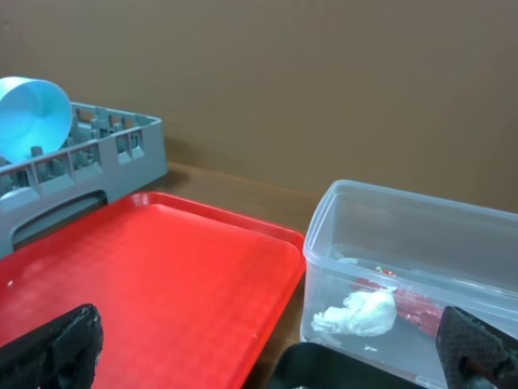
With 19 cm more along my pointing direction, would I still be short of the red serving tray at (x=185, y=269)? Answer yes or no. Yes
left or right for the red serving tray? With respect to the fingers, the red serving tray is located on the left.
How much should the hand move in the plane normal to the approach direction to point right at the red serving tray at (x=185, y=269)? The sideways and vertical offset from the gripper's axis to the red serving tray at (x=185, y=269) is 9.9 cm to the left and 17.5 cm down.
